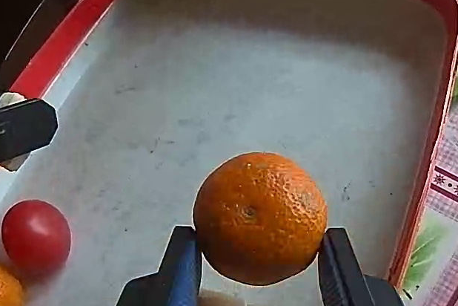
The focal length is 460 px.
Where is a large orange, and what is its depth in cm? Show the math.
Position in the image: (259, 209)
Opposite edges: (230, 159), (288, 276)
Span in the image = sqrt((288 - 230)^2 + (276 - 159)^2) = 131 px
True span ≈ 3.4 cm
Depth = focal length * true span / span in the image = 460 * 3.4 / 131 = 11.9 cm
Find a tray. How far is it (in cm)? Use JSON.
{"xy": [189, 62], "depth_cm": 23.6}
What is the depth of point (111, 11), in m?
0.269
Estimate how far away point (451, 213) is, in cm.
15.9
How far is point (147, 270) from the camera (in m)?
0.174
